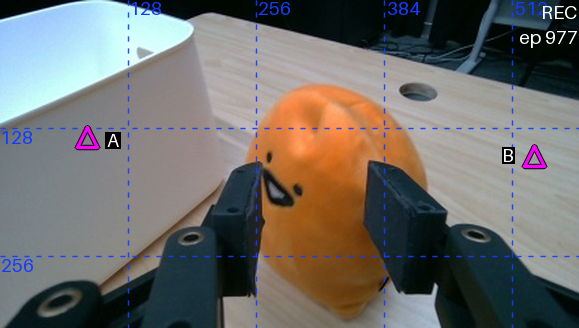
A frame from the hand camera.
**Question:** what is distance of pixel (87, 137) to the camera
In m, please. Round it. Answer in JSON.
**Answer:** {"answer_m": 0.17}

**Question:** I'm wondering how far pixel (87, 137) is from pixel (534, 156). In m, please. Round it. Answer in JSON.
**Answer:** {"answer_m": 0.40}

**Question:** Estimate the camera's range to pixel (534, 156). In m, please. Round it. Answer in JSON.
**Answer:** {"answer_m": 0.31}

